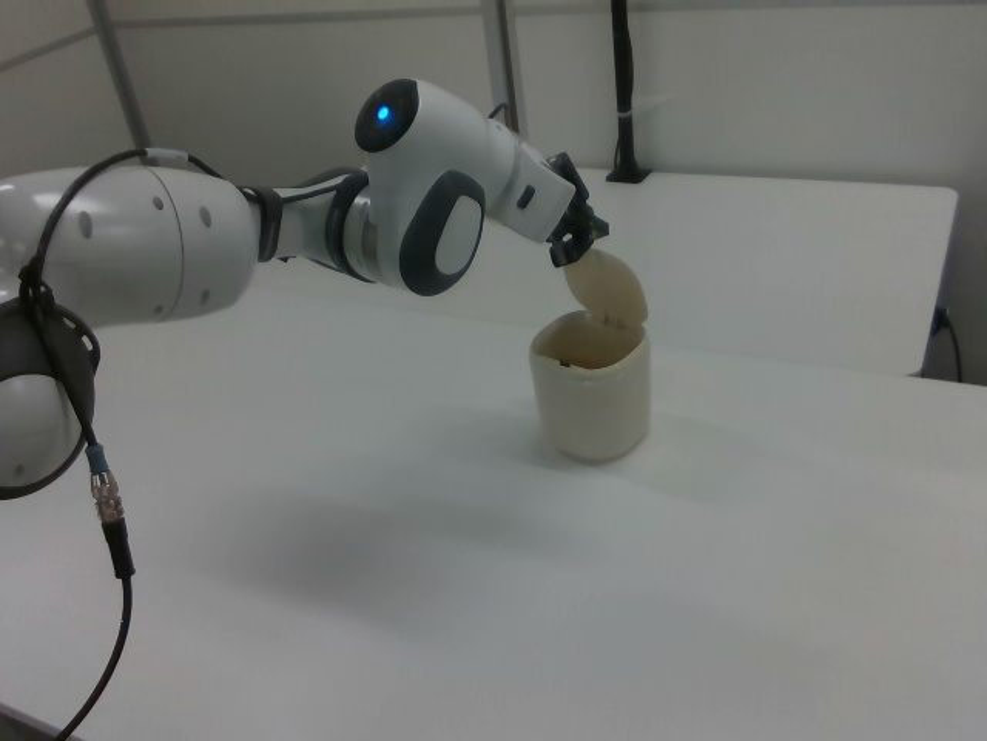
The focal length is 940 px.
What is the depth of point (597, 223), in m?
1.04
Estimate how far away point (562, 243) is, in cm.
98.1
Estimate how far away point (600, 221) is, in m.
1.05
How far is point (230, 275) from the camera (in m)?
0.66
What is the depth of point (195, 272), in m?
0.64
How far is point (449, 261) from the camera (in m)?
0.82
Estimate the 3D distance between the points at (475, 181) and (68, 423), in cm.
42.1
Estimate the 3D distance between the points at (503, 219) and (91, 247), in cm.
39.6
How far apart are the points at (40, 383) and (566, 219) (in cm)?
58.6
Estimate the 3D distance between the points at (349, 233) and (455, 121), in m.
0.14
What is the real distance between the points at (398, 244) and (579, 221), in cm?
26.5
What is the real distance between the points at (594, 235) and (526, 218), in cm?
19.3
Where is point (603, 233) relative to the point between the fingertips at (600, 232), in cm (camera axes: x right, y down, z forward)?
0.2, 0.3, -1.2
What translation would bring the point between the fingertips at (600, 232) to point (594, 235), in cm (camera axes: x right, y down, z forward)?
-1.0, 0.8, -2.8
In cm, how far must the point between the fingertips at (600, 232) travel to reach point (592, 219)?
3.7
